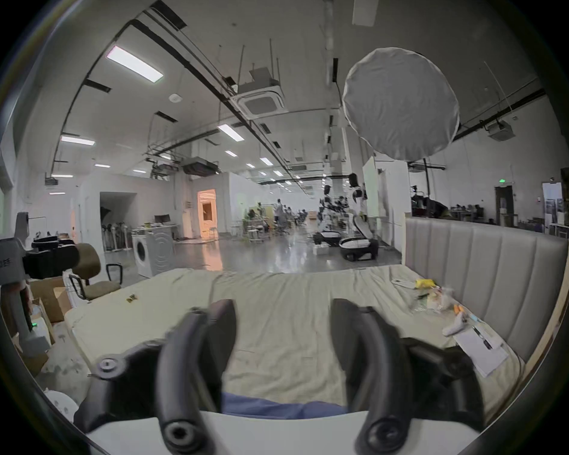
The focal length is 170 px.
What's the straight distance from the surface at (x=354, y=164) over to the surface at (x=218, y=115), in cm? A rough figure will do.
542 centimetres.
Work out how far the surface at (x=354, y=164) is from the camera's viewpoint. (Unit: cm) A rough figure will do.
558 centimetres.
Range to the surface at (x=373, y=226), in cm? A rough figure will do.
436 centimetres.
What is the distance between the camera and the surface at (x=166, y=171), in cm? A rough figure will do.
638 centimetres.
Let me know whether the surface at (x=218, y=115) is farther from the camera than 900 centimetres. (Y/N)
N.
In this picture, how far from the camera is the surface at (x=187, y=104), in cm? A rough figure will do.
446 centimetres.
